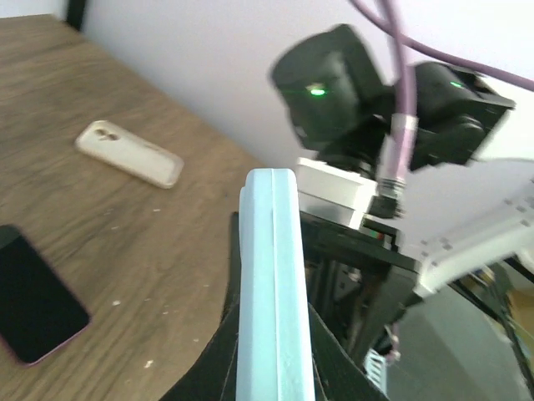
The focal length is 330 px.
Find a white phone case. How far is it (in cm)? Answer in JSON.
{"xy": [104, 141], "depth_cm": 51.8}
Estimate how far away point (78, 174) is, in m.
0.457
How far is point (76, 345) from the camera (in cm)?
32.6
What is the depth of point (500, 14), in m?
0.529
